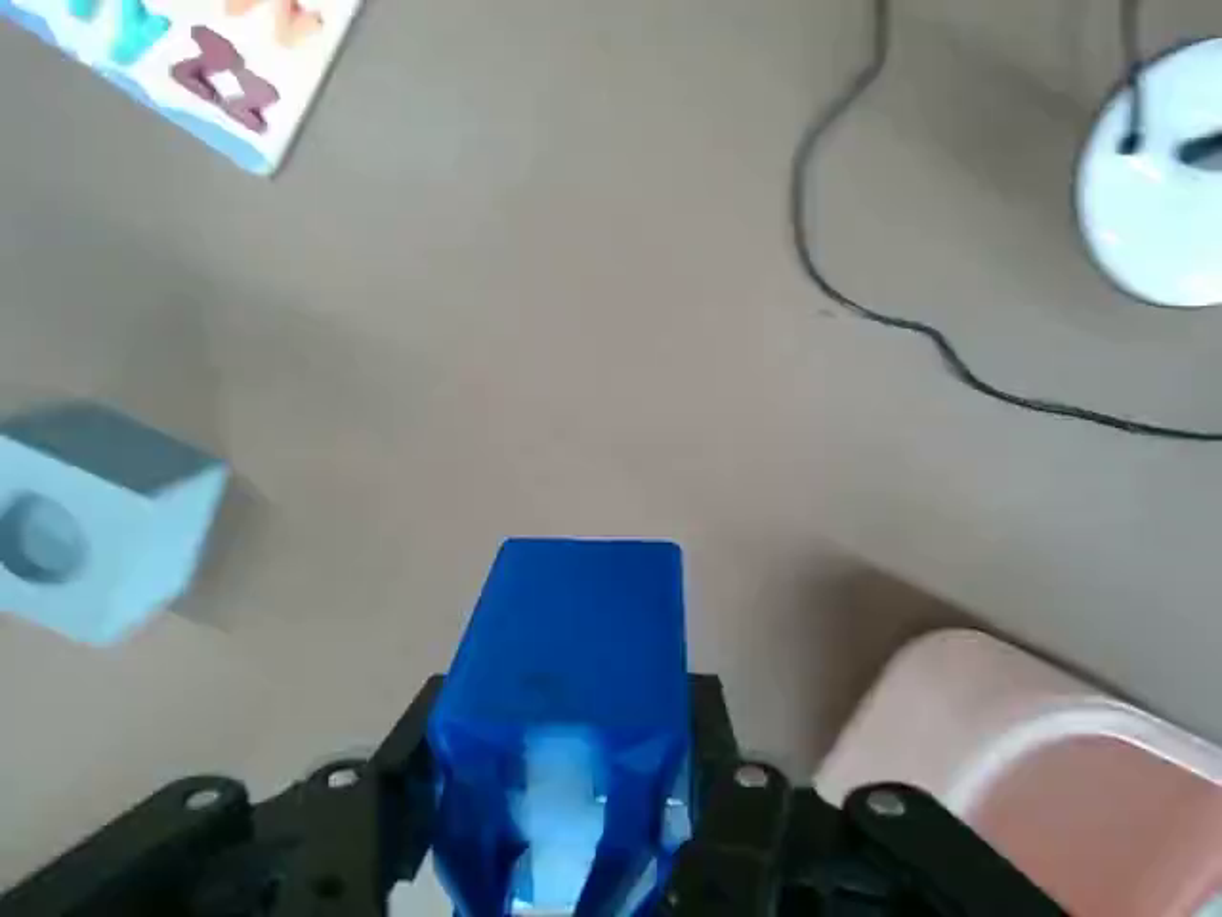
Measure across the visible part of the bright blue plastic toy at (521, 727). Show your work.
Physical size ≈ 4.3 cm
Edges: (430, 730), (687, 724)
Size in the image = √((687 − 430)² + (730 − 724)²) = 257 px
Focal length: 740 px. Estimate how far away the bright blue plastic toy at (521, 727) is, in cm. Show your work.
Depth = focal length × physical size ÷ size in the image = 740 × 4.3 ÷ 257 = 12.4 cm
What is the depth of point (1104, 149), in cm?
39.8
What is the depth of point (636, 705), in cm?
12.8
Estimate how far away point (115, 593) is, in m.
0.383
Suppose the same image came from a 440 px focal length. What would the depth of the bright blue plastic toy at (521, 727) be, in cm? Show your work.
Depth = focal length × physical size ÷ size in the image = 440 × 4.3 ÷ 257 = 7.4 cm
